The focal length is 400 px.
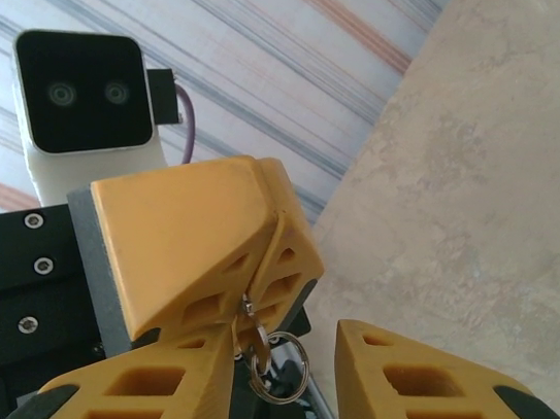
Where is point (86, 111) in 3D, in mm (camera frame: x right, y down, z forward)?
(-65, -33, 134)

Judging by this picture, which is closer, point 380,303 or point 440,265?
point 440,265

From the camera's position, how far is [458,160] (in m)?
0.46

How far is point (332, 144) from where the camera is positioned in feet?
2.37

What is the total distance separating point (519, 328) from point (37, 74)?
13.84 inches

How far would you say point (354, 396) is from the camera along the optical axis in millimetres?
75

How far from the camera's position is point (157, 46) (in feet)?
1.99

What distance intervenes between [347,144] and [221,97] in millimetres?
240

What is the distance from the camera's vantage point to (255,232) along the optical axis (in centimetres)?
7.8

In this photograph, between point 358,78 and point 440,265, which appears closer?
point 440,265

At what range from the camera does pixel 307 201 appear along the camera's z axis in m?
0.74

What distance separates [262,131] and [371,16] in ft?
0.89

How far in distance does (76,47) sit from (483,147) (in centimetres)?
41.5

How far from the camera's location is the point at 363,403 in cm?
6.7

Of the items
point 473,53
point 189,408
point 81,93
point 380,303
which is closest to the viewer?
point 189,408

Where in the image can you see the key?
[254,339]

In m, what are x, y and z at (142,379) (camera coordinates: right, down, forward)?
(-0.025, 0.031, 0.075)

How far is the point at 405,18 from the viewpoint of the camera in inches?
26.98
